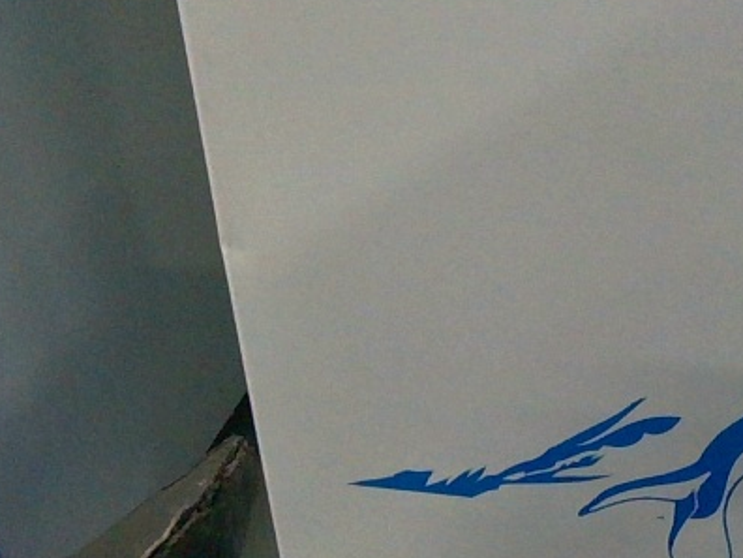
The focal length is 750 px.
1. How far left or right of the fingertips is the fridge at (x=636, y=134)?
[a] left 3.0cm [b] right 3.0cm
b
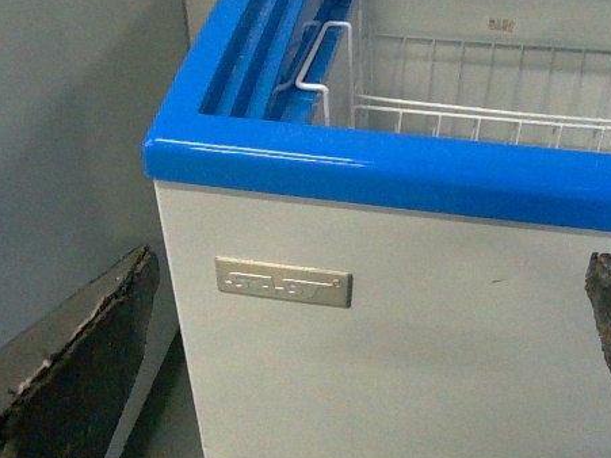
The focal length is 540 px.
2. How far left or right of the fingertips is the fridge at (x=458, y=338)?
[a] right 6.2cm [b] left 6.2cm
a
